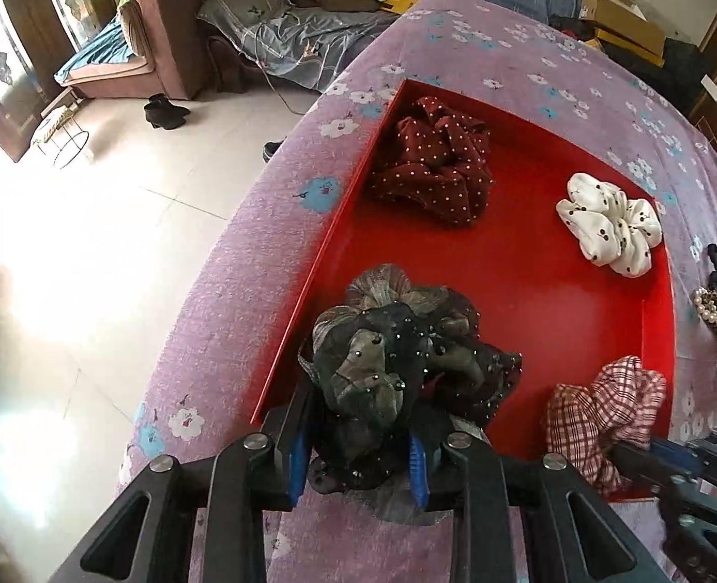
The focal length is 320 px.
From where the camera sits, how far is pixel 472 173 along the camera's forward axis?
0.17m

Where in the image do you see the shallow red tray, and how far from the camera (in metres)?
(516,273), 0.176 metres

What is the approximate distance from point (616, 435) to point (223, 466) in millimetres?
182

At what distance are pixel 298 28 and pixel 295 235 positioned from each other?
1271 mm

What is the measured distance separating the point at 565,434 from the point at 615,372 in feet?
0.17

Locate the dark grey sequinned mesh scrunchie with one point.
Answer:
[402,366]

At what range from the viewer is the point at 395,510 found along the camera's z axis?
0.301 feet

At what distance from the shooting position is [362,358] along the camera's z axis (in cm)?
9.5

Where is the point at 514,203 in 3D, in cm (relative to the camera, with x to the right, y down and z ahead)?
(10.7, -6.1, 19.4)

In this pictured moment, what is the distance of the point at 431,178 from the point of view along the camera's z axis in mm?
167

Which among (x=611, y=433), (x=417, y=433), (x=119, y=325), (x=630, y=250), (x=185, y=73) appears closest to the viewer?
(x=417, y=433)

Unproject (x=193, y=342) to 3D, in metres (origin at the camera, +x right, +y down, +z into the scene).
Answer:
(-0.089, 0.027, 0.153)

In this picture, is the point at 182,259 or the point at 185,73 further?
the point at 185,73

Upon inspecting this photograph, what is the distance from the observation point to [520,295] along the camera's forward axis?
0.17 m

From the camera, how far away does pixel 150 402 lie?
141mm

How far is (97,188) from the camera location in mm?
1164

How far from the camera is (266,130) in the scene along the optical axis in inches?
48.49

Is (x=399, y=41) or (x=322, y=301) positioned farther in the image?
(x=399, y=41)

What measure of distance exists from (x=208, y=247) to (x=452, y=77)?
1.00 metres
